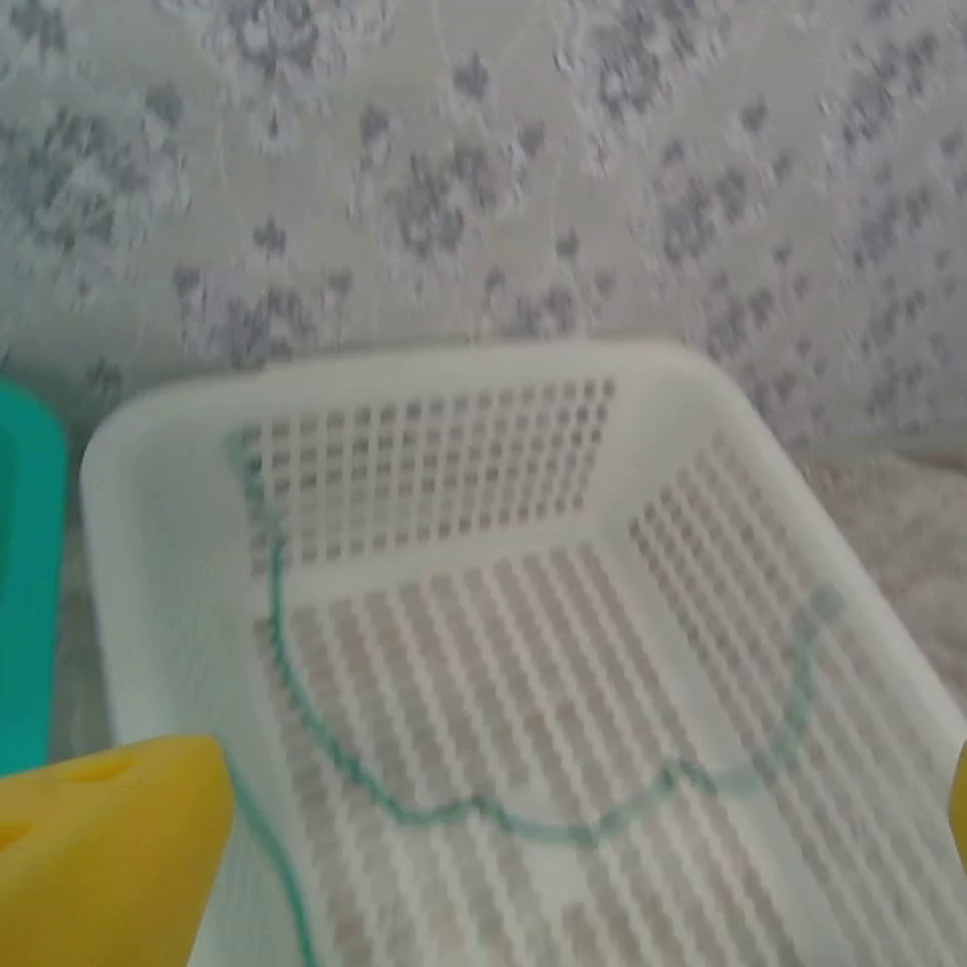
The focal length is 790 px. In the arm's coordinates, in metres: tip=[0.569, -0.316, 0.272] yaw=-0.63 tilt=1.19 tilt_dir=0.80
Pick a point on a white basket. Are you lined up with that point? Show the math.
White basket: at (561, 553)
Where the gripper would land, going straight down: below the image
Gap right in the image: about 0.064 m
Gap up in the image: about 0.205 m
Image right, in the arm's axes = (cos(yaw), sin(yaw)) = (cos(-0.63), sin(-0.63)) = (0.808, -0.589)
Image up, in the arm's axes = (-sin(yaw), cos(yaw)) = (0.589, 0.808)
Move = gap right * image right + gap up * image up = 0.064 * (0.808, -0.589) + 0.205 * (0.589, 0.808) = (0.172, 0.128) m
Target = tip + move = (0.569, -0.316) + (0.172, 0.128) = (0.741, -0.188) m
Length of the move = sqrt(0.172^2 + 0.128^2) = 0.214 m
Lined up (within 0.02 m)? 0.214 >= 0.02, so no
